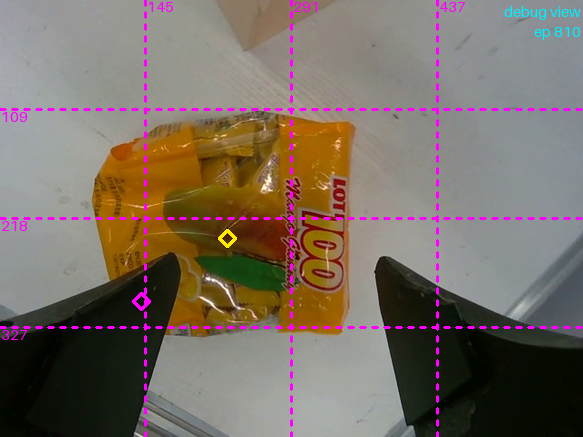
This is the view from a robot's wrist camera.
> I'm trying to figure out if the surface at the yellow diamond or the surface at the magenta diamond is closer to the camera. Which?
surface at the magenta diamond
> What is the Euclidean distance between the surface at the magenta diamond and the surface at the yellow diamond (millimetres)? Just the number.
95
